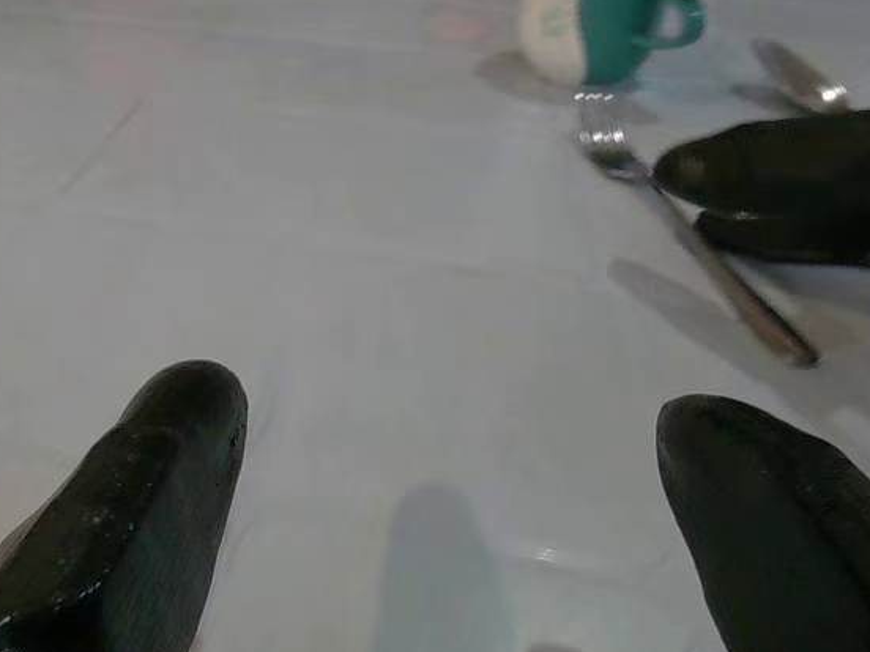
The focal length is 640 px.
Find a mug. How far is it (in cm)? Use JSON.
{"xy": [612, 33], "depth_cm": 32.0}
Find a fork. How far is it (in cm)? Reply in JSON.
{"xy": [691, 243], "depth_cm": 24.9}
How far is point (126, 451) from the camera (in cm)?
7.2
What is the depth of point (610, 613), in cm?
14.5
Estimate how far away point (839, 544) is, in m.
0.063
